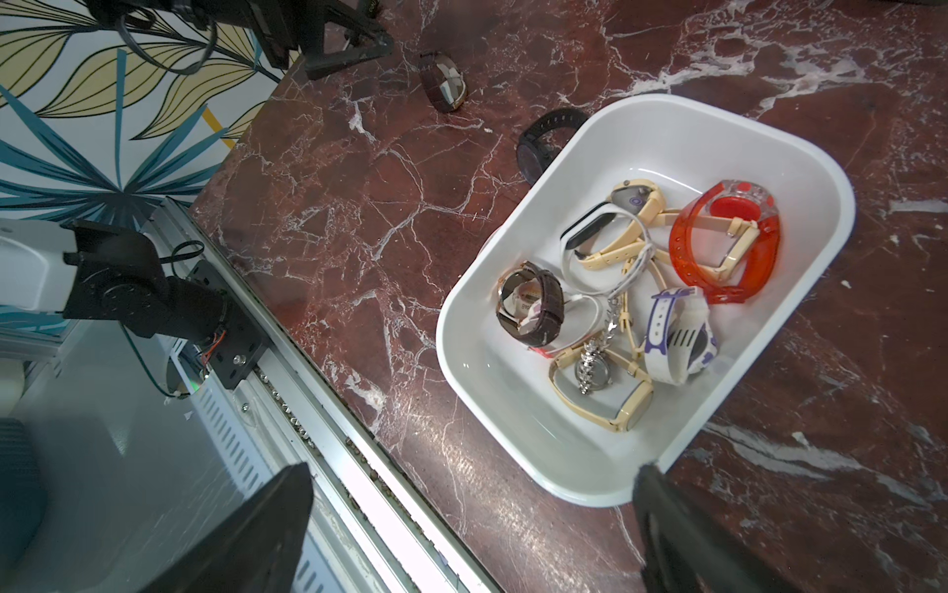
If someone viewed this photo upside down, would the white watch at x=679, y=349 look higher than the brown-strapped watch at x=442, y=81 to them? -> yes
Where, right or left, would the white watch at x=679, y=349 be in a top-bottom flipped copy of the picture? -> right
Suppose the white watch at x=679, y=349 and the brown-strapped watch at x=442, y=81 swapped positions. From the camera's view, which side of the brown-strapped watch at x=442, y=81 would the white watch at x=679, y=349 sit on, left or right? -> left
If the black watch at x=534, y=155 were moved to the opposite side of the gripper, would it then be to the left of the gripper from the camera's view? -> yes
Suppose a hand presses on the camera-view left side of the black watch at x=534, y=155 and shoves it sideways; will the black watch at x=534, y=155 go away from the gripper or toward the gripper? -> away from the gripper
